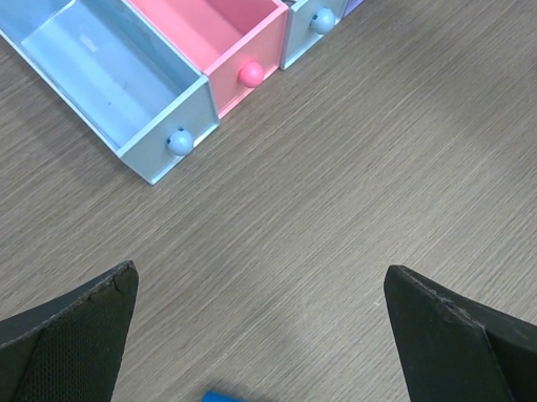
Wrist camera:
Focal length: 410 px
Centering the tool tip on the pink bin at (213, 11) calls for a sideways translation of 5 centimetres left.
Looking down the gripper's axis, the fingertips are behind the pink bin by 28 centimetres.
